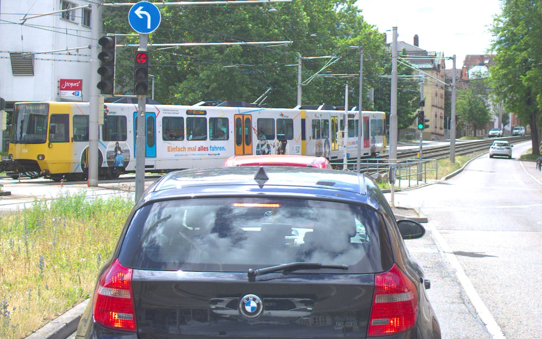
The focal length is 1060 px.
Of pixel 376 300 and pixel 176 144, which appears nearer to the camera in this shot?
pixel 376 300

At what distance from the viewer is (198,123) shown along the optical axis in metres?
50.9

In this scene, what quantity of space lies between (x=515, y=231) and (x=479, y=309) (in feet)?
33.7

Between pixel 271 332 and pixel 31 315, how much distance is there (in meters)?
4.45

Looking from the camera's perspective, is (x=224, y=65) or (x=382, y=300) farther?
(x=224, y=65)

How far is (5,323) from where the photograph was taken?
25.2ft

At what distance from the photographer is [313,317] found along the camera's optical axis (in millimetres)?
4426

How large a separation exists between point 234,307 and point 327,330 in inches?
16.0

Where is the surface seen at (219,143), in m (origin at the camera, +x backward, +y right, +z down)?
(-52.10, -2.55, -1.28)

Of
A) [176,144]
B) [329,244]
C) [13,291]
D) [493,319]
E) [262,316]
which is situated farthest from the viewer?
[176,144]

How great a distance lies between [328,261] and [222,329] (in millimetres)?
771

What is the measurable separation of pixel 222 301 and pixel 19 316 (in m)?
4.34

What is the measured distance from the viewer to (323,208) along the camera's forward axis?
4602mm

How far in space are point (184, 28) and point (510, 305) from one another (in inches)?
2607

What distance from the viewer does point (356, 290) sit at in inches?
177

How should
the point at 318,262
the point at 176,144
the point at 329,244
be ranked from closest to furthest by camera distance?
the point at 318,262, the point at 329,244, the point at 176,144

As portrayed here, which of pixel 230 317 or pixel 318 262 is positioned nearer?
pixel 230 317

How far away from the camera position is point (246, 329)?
14.2 feet

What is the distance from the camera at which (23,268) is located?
1098cm

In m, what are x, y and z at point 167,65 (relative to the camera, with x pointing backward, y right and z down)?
(-75.25, -7.34, -7.31)

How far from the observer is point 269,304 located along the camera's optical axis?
14.4 feet

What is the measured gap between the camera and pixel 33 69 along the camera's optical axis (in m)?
68.8

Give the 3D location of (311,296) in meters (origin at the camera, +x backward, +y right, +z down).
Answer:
(-4.36, 0.17, 0.52)
